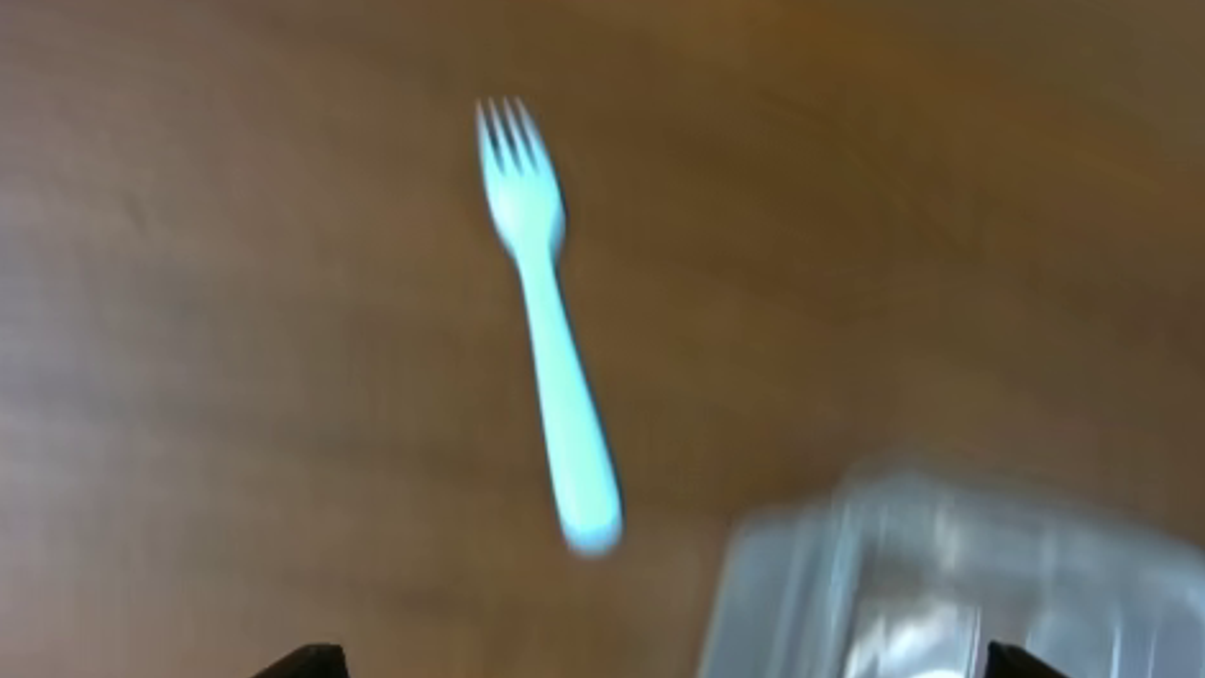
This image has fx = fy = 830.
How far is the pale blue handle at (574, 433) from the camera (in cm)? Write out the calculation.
Actual size ~ 10.9 cm
Edges: (539, 257), (598, 553)
Size in pixels = sqrt((598 - 539)**2 + (553 - 257)**2) = 302 px
Distance from the camera = focal length * actual size / size in pixels = 830 * 10.9 / 302 = 30.0 cm
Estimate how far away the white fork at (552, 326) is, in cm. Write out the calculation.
Actual size ~ 17.0 cm
Edges: (502, 100), (602, 552)
Size in pixels = sqrt((602 - 502)**2 + (552 - 100)**2) = 463 px
Distance from the camera = focal length * actual size / size in pixels = 830 * 17.0 / 463 = 30.5 cm
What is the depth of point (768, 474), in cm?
31.7
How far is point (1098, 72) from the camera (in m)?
0.38
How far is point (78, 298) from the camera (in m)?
0.26
